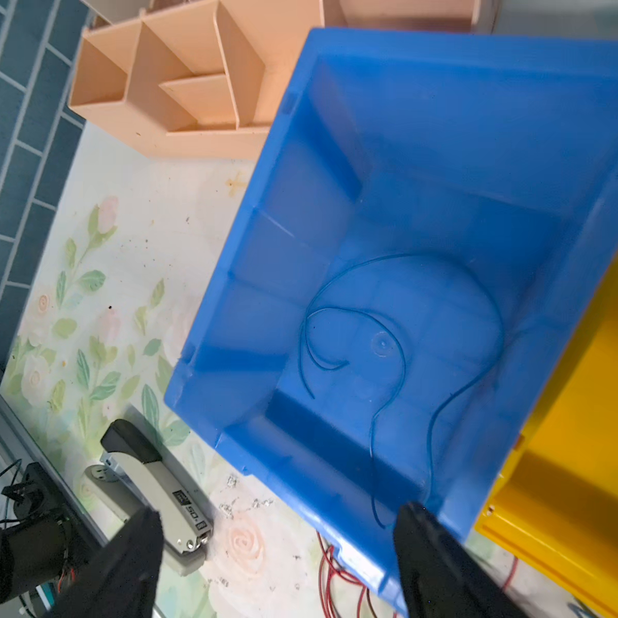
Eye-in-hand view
Q1. Find the true width of the blue bin. Report lengths in m.
A1. 0.148 m

Q2. Which is at less depth: the blue bin or the stapler?
A2. The blue bin

